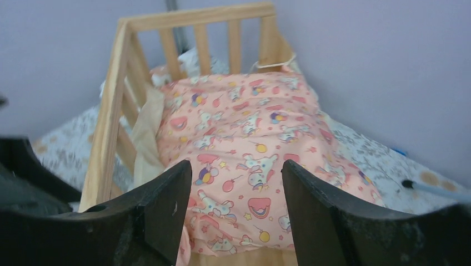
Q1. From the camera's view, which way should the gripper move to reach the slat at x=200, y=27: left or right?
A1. left

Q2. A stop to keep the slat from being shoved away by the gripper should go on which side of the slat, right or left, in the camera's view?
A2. left

